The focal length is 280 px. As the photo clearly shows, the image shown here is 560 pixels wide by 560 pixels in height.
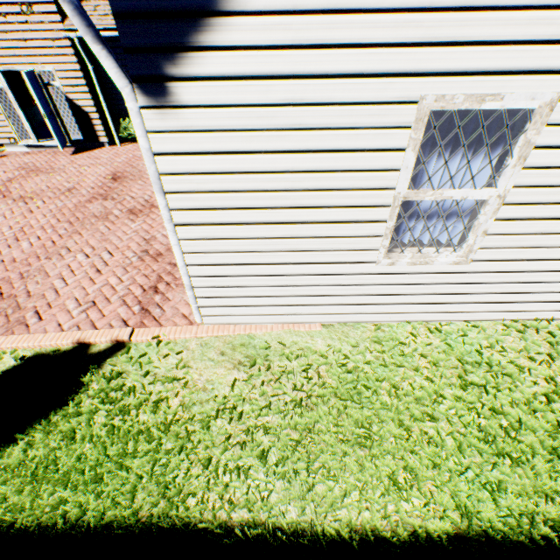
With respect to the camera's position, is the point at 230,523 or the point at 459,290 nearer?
the point at 230,523

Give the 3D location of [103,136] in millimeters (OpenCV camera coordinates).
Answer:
(-6508, -5281, 10336)

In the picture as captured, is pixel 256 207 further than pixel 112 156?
No

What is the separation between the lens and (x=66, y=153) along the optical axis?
10.2 meters

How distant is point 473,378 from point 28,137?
52.5ft

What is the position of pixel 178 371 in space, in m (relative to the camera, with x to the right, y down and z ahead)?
(-1.18, 1.07, 3.27)

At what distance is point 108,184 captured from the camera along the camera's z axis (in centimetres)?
786

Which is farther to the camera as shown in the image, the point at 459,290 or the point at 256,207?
the point at 459,290

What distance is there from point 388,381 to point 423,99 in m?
2.64

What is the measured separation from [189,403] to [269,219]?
6.83ft

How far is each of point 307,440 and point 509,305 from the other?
3.07 m

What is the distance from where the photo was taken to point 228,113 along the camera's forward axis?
2.13 m

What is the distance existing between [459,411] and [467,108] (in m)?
2.66

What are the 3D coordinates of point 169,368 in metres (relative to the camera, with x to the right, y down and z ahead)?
(-1.31, 1.05, 3.32)

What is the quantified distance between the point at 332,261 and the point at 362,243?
0.36 m

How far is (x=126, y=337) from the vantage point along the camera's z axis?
3666 mm

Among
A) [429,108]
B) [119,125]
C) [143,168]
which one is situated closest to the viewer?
[429,108]

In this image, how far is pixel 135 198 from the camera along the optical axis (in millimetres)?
7090

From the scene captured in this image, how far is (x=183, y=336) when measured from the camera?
3.68 metres

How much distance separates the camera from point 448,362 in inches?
128

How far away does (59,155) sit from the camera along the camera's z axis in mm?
10062

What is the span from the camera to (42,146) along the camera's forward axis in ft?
34.9

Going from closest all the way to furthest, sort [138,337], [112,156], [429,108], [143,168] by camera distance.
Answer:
[429,108], [138,337], [143,168], [112,156]
